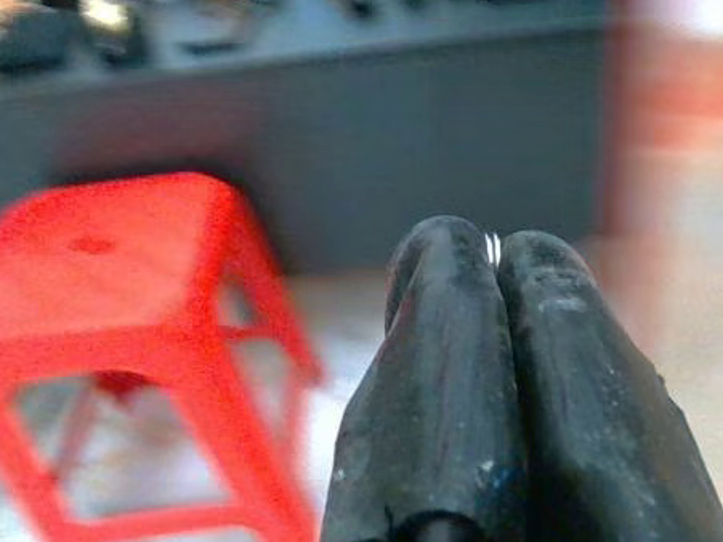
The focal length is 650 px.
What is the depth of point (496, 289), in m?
0.075
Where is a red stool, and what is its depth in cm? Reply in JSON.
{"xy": [113, 316], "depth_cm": 65.1}
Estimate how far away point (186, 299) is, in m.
0.666
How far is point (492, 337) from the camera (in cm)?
6.6
